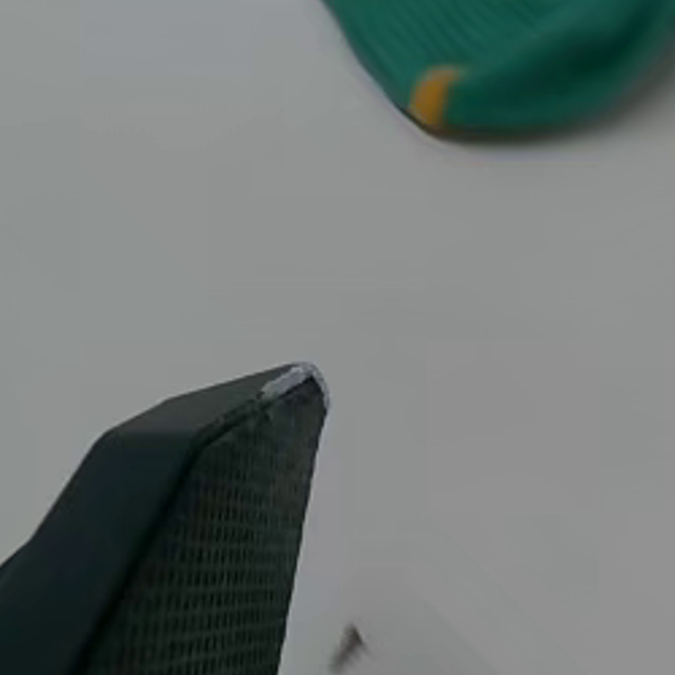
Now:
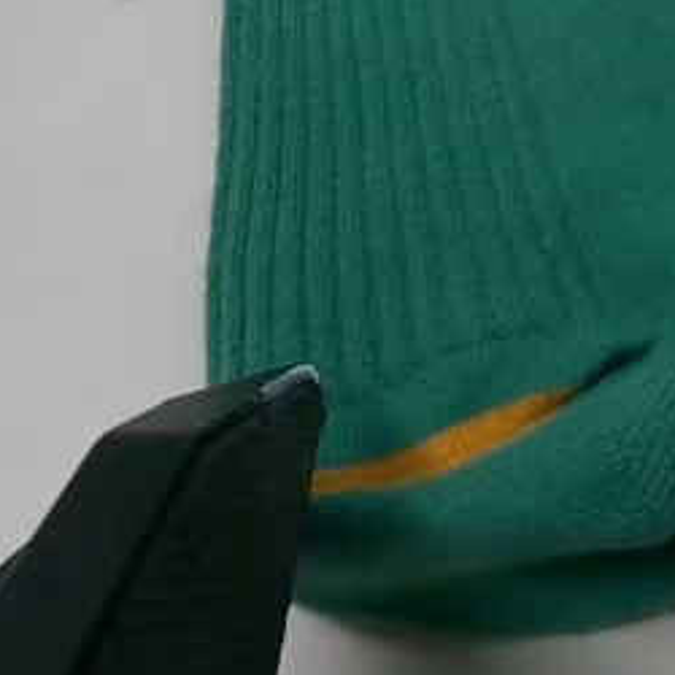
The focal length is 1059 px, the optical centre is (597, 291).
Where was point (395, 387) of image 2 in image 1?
hidden
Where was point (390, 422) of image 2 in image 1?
hidden
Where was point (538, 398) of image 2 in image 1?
hidden
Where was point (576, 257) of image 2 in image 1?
hidden
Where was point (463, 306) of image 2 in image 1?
hidden
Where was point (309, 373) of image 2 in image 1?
on the gripper
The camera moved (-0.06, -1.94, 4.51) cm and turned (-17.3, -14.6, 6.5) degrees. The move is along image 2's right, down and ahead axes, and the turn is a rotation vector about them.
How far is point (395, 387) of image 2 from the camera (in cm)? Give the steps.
Same point in image 1: hidden, so can't triangulate
Depth ≈ 11.0 cm
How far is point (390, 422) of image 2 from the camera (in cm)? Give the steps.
Same point in image 1: hidden, so can't triangulate
Depth ≈ 10.8 cm
